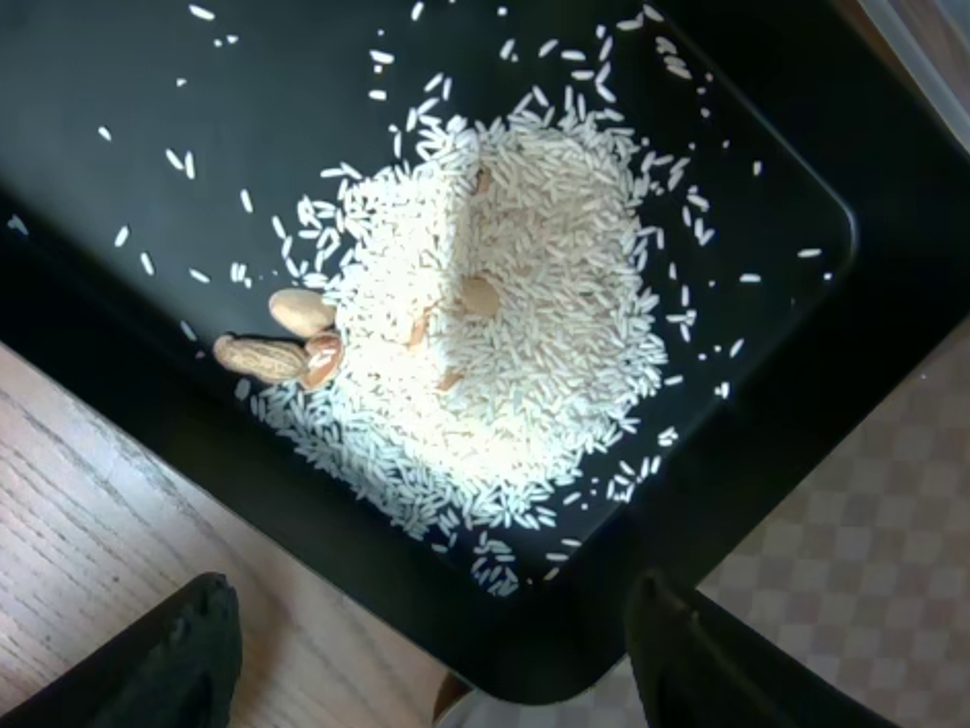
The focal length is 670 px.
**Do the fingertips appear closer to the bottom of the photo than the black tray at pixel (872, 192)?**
Yes

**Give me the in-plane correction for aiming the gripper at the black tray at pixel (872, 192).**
Right 5 inches, up 1 inch

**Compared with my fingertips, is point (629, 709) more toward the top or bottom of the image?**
Bottom

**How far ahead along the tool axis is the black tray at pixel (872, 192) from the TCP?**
5 inches

